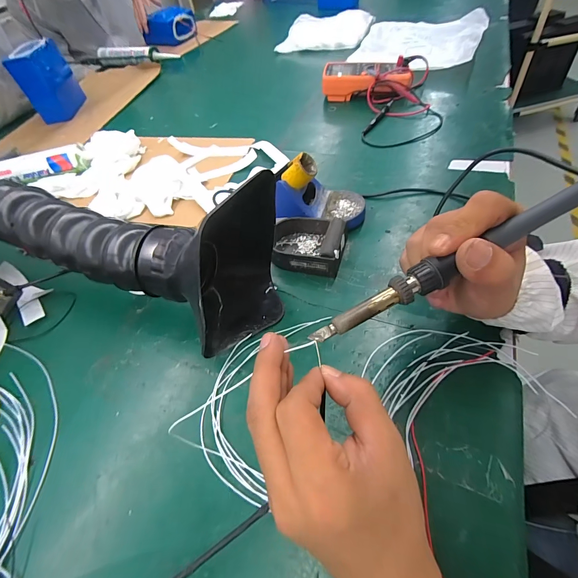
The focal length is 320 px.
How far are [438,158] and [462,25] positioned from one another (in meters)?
0.59

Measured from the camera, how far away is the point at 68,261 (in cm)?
35.3

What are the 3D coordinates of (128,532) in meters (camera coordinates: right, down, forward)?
(-0.133, 0.201, 0.262)

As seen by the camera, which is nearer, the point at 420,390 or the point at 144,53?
the point at 420,390

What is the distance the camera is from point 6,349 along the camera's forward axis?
0.40m

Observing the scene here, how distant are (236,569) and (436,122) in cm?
70.6

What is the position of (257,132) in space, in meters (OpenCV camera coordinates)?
(-0.063, -0.318, 0.643)

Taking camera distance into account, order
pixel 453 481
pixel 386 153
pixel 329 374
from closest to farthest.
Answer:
pixel 329 374 → pixel 453 481 → pixel 386 153

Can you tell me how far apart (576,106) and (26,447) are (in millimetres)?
2410

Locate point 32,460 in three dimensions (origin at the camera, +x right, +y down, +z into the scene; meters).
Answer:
(-0.250, 0.167, 0.309)

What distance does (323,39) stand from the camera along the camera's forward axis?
3.192 ft

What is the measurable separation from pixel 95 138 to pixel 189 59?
21.77 inches

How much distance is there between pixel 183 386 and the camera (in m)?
0.34

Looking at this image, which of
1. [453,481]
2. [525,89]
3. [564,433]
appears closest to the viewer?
[453,481]

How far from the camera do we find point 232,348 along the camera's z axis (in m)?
0.35

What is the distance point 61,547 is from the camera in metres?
0.26

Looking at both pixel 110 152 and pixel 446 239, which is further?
pixel 110 152

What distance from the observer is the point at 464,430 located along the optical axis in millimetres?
273

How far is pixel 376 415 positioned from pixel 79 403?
325 mm

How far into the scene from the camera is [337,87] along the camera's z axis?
0.67 meters

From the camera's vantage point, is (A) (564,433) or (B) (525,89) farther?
(B) (525,89)

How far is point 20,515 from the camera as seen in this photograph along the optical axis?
0.28m

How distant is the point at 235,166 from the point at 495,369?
504 millimetres
